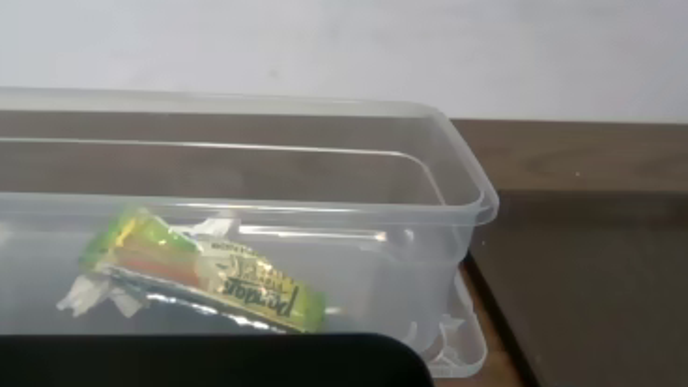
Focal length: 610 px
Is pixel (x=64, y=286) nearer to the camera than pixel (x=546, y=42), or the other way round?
pixel (x=64, y=286)
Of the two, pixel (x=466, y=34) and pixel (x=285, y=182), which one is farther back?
pixel (x=466, y=34)
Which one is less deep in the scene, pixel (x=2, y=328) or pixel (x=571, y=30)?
pixel (x=2, y=328)
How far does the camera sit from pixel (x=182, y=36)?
564 mm
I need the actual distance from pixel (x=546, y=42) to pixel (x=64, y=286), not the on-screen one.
510 mm
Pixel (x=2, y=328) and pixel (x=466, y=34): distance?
481 mm
